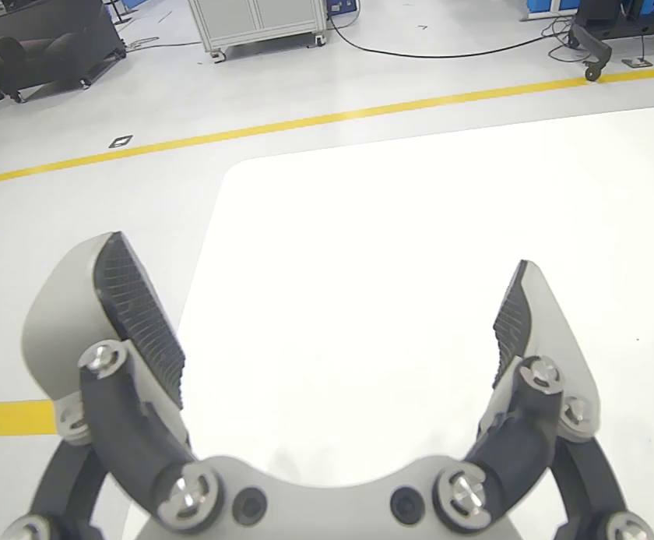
(1) Determine whether the spot at (383, 54) is positioned at a distance of less than 5000 millimetres from the camera.
Solution: yes
(2) I need to know which of the spot at (73, 64) and the spot at (592, 168) is farther from the camera.
Solution: The spot at (73, 64), by depth.
(3) Which is closer to the camera if you compare the spot at (343, 171) and the spot at (298, 443)?
Solution: The spot at (298, 443) is closer to the camera.
(4) Let me check the distance from the spot at (107, 147) to the spot at (73, 64). Answer in mm. No need to be exact.
Solution: I'd say 1312 millimetres.
(5) What's the distance from my viewpoint to the spot at (466, 480), in mm? No need to be exact.
Solution: I'd estimate 62 millimetres.
